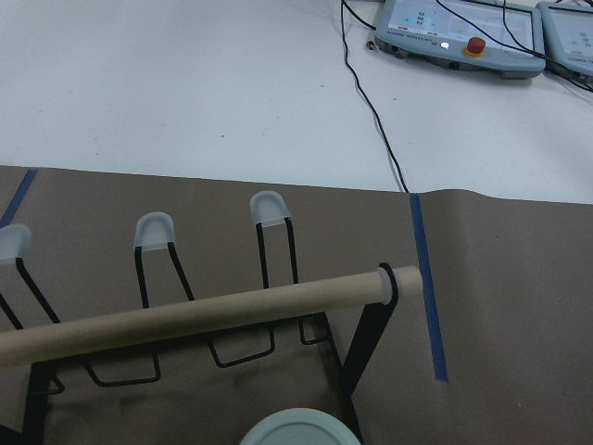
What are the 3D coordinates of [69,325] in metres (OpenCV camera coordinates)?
(-0.091, 0.040, 0.172)

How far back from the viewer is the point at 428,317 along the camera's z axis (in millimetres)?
378

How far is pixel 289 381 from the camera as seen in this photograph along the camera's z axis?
33.7cm

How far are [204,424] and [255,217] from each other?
175mm

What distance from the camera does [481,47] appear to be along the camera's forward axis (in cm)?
74.1

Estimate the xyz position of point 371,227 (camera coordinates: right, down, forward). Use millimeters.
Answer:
(74, 3, 432)

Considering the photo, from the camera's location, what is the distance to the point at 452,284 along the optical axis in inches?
15.69

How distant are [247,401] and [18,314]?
0.207 m

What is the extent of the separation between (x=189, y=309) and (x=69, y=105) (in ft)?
2.042

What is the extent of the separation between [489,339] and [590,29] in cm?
77.9

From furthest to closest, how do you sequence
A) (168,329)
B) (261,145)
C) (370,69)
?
(370,69), (261,145), (168,329)

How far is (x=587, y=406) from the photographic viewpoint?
0.339 m

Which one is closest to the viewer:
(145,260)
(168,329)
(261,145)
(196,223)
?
(168,329)

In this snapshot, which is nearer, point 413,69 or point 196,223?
point 196,223

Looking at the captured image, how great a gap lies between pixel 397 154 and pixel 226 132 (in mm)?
261

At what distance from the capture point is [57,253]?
0.397m

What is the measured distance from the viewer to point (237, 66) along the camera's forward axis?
0.754 metres

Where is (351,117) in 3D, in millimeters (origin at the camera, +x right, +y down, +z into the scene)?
(88, -173, 691)

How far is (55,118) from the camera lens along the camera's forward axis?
0.653 m

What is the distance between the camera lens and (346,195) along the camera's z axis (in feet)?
1.494

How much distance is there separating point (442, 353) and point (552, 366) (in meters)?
0.092

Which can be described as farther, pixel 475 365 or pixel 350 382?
pixel 475 365

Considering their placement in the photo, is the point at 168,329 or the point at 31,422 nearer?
the point at 168,329
